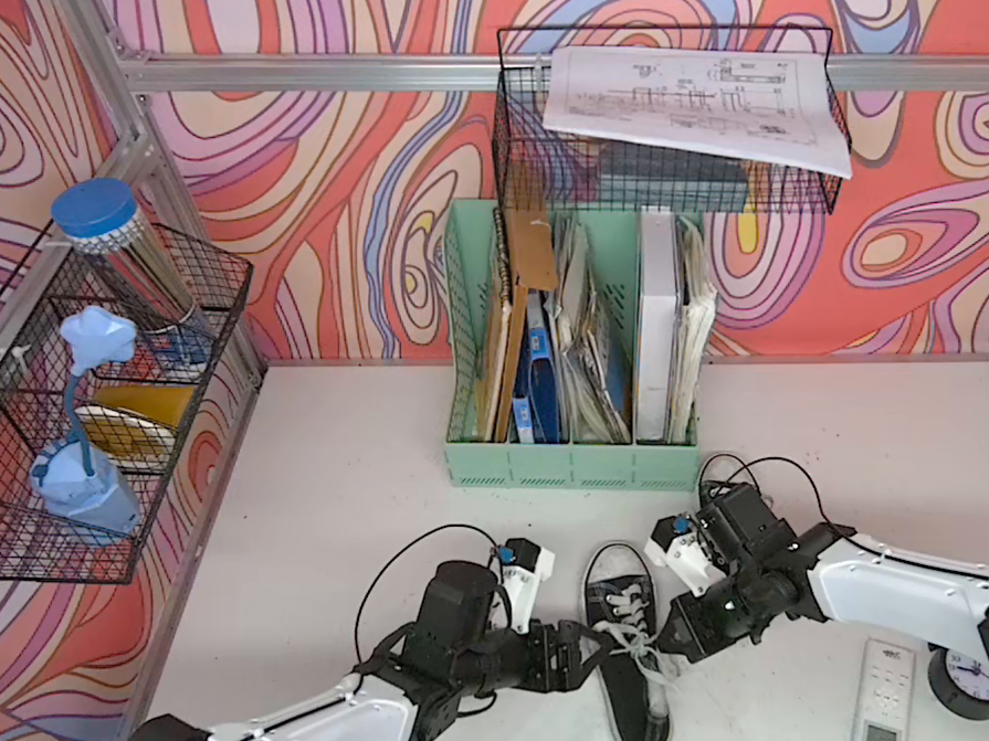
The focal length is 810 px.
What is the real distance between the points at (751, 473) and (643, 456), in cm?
14.7
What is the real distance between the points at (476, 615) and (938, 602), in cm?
37.9
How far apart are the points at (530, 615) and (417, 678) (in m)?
0.141
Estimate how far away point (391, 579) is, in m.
0.783
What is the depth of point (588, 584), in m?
0.961
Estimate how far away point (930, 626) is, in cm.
57.5
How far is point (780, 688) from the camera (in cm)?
90.7
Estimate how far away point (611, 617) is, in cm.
93.3
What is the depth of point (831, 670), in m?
0.922
